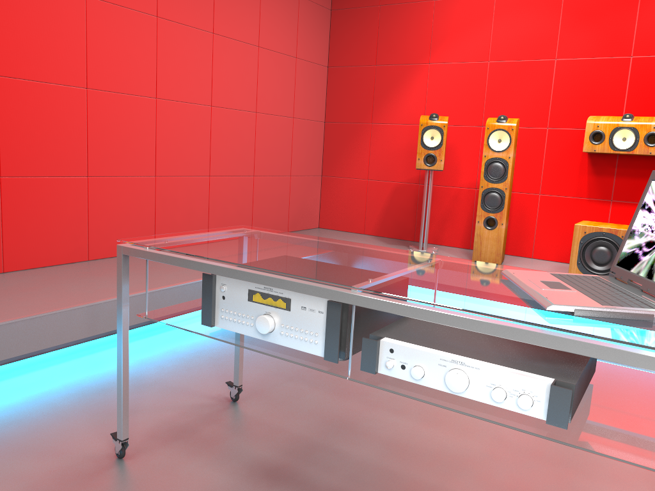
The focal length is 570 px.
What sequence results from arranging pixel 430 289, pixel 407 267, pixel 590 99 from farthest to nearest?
pixel 590 99
pixel 407 267
pixel 430 289

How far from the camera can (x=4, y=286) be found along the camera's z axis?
8.93 feet

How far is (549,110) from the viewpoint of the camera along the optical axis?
13.9ft

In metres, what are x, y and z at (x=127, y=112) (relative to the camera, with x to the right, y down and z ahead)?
(-1.23, -0.81, 3.48)

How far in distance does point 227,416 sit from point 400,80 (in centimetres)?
360

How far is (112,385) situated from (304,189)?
10.4ft

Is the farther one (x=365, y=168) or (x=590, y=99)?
(x=365, y=168)

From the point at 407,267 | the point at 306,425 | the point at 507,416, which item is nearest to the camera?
the point at 507,416

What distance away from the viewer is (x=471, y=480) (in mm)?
1750

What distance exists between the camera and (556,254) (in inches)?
170

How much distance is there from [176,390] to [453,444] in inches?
42.6

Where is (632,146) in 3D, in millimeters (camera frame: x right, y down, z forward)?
(2028, -662, 3775)

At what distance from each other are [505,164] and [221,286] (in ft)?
9.70

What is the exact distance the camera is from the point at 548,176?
430cm

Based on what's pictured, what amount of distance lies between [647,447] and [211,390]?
1.65m

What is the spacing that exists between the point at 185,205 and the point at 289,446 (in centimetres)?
246

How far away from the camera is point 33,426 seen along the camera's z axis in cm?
192

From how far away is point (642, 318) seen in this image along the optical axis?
3.55 feet

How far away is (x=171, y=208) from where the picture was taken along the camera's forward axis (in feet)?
12.7

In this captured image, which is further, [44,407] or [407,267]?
[44,407]

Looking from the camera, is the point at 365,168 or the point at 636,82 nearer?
the point at 636,82

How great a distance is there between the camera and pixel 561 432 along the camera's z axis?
3.48 feet

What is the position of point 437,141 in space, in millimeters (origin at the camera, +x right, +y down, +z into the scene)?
(812, -769, 4198)
